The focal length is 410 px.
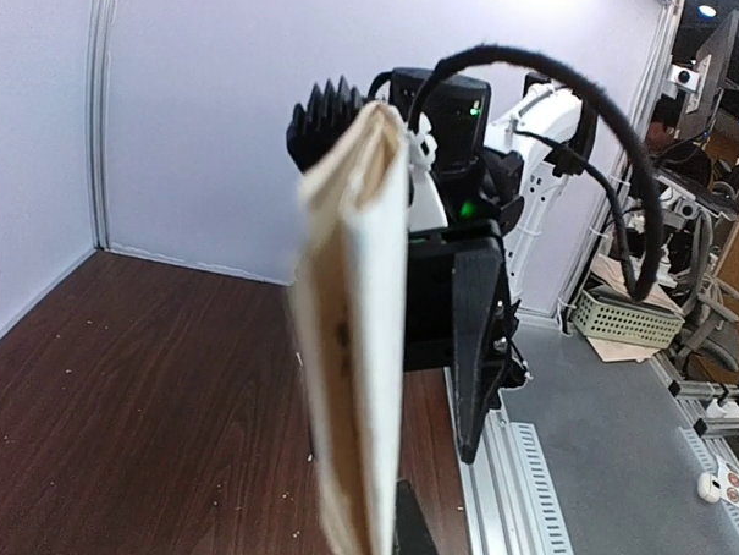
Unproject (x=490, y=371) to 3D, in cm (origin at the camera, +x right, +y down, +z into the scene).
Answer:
(5.4, 4.2, 17.7)

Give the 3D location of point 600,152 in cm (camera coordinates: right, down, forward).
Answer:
(42.6, -23.5, 65.7)

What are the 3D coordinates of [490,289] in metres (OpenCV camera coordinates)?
(0.046, 0.004, 0.154)

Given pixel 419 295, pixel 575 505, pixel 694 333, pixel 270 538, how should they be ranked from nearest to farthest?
pixel 419 295, pixel 270 538, pixel 575 505, pixel 694 333

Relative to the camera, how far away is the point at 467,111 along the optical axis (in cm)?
21.0

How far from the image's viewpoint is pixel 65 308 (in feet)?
1.84

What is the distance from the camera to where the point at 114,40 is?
0.59m

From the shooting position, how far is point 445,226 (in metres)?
0.19

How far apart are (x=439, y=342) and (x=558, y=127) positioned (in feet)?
0.98

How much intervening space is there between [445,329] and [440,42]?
0.58m

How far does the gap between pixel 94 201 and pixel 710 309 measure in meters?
2.37

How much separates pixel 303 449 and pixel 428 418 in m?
0.18

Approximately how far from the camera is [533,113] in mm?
366

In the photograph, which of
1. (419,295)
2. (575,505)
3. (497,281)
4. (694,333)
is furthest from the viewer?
(694,333)

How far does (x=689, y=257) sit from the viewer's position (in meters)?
1.62

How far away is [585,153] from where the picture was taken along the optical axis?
1.419 feet

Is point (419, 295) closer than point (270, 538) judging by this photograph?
Yes

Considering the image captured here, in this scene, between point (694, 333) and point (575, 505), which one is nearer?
point (575, 505)

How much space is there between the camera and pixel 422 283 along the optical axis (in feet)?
0.58

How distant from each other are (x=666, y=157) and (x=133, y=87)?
1020mm

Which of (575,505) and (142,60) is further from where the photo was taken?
(142,60)

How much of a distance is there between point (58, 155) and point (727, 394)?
143.2 centimetres

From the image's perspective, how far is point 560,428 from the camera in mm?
546
